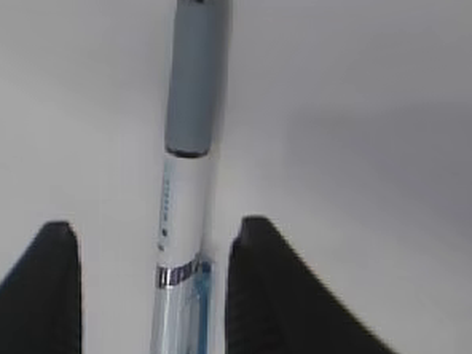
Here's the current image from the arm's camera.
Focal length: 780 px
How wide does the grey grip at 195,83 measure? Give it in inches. About 0.5 in, judging by the image.
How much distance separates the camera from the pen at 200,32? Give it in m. Depth: 0.185 m.
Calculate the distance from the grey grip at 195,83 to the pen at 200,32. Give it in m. Roughly 0.013 m in a straight line.
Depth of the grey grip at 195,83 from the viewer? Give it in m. It's about 0.189 m away.
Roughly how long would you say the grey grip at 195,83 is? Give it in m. Best guess, 0.038 m.
